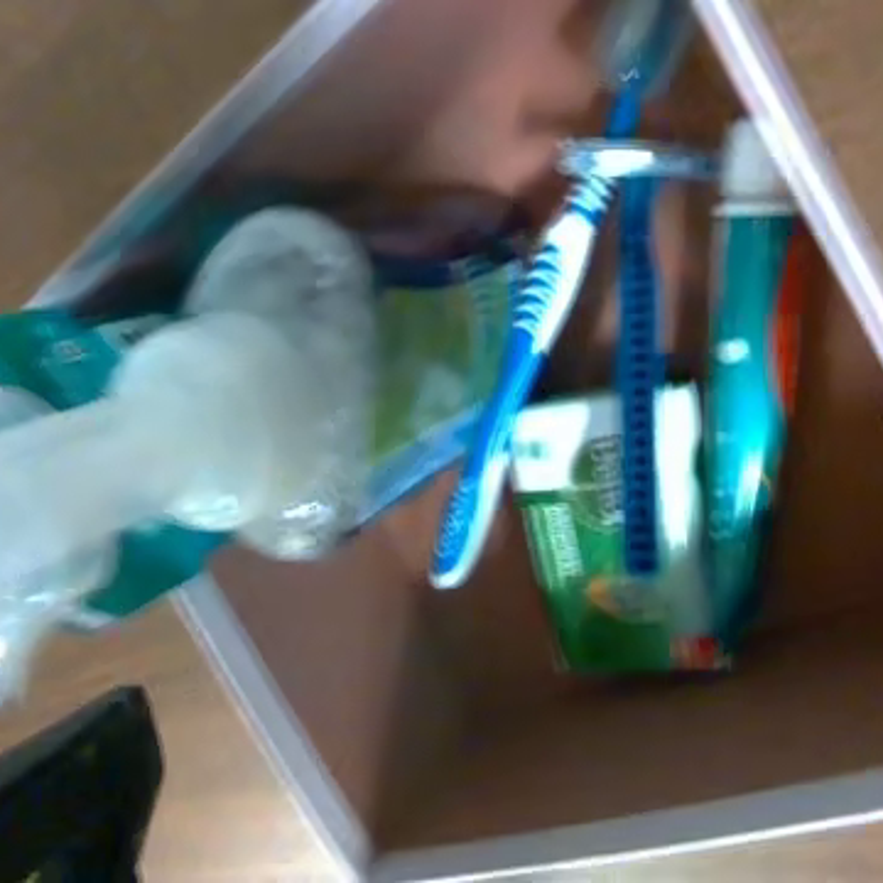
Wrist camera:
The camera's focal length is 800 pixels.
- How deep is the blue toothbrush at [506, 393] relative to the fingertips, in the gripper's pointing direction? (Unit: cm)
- ~14.5 centimeters.
